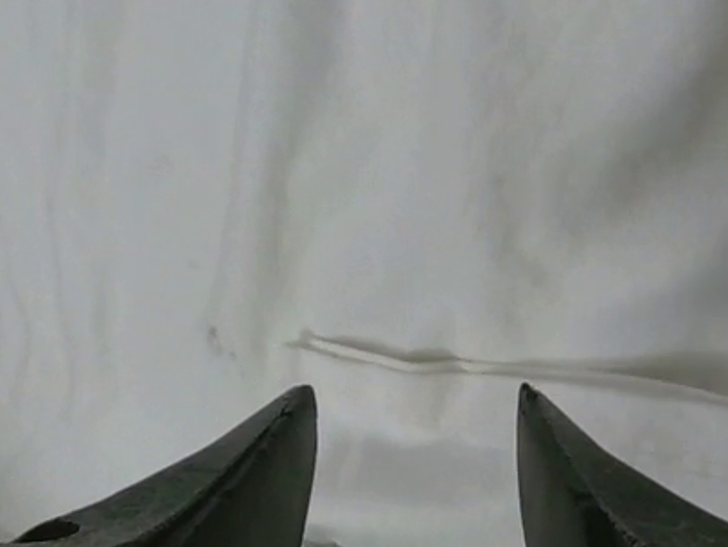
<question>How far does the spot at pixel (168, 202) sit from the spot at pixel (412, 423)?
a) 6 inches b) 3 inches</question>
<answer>a</answer>
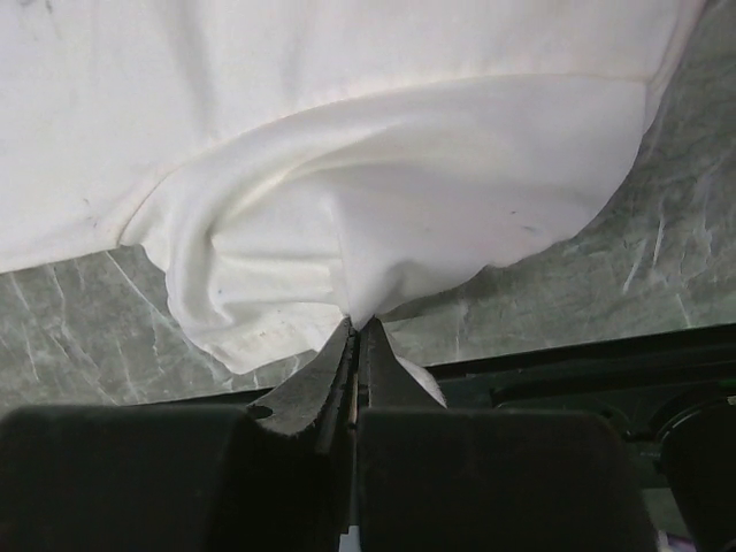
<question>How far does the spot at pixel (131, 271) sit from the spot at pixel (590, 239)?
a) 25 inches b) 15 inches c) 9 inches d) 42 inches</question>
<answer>c</answer>
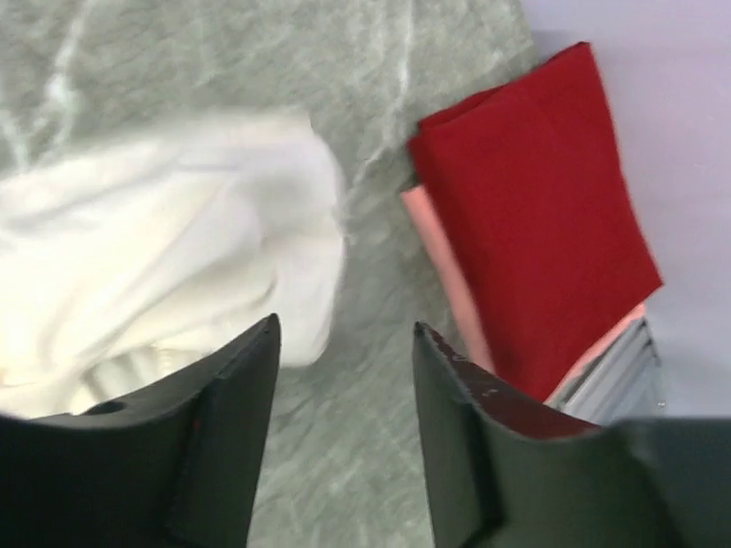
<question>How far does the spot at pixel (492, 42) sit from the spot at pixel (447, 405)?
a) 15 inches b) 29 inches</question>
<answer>a</answer>
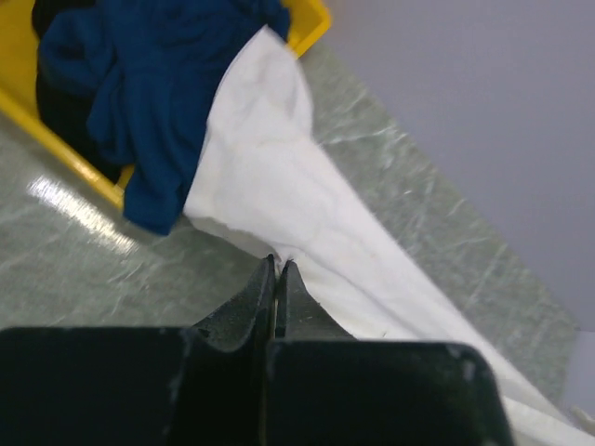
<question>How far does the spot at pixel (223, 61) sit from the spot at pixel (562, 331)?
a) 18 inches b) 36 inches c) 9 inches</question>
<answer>b</answer>
